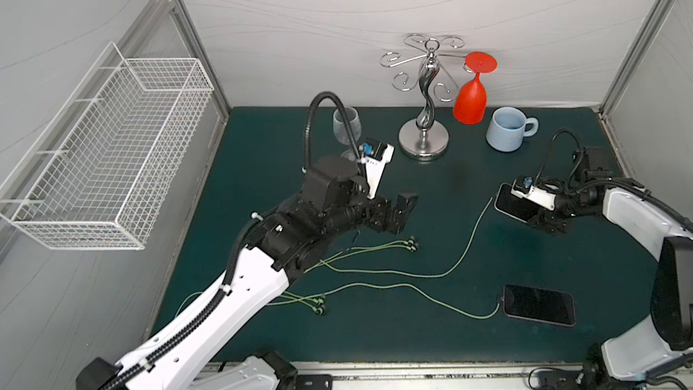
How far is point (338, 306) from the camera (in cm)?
86.2
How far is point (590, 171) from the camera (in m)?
0.749
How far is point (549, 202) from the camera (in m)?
0.840
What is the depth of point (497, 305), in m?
0.860
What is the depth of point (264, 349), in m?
0.684
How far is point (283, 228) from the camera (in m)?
0.524
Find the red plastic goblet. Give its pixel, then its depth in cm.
(471, 98), 99.3 cm
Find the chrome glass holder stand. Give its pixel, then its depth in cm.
(426, 139), 115.8 cm
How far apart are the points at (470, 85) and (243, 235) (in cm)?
65.2
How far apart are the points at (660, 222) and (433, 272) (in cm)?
47.7
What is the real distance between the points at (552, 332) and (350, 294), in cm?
43.4
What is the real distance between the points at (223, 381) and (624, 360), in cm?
59.3
